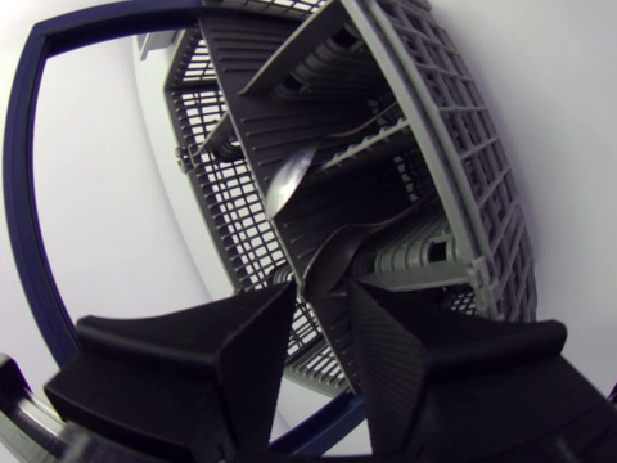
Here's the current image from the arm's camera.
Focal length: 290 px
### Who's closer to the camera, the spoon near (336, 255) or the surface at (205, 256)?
The spoon near (336, 255)

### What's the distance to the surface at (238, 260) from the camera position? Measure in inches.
Approximately 7.0 in

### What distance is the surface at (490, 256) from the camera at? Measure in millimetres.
Approximately 73 mm

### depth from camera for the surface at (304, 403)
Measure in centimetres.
Approximately 48.5 cm

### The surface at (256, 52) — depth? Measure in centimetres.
Approximately 13.2 cm

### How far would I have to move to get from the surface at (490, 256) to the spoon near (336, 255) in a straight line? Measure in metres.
Approximately 0.068 m

